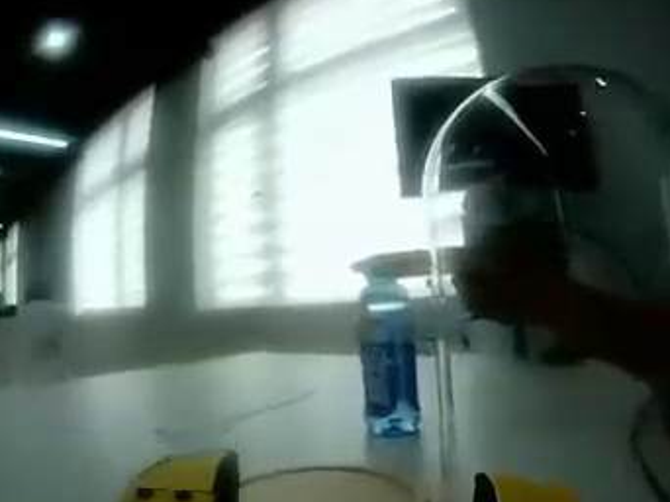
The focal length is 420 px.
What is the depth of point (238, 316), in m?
2.24
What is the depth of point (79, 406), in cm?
59.4
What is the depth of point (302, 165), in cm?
201.1
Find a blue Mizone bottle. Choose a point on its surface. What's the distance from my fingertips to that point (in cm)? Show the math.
Where the fingertips would meet: at (359, 448), depth ≈ 12.4 cm
Blue Mizone bottle: at (388, 344), depth ≈ 48.0 cm
Forward = object depth - fingertip depth = 48.0 - 12.4 = 35.6 cm
Right of the fingertips ≈ 2.8 cm
Down from the fingertips ≈ 1.4 cm
Distance = √(forward² + right² + down²) = √(35.6² + 2.8² + 1.4²) = 35.7 cm
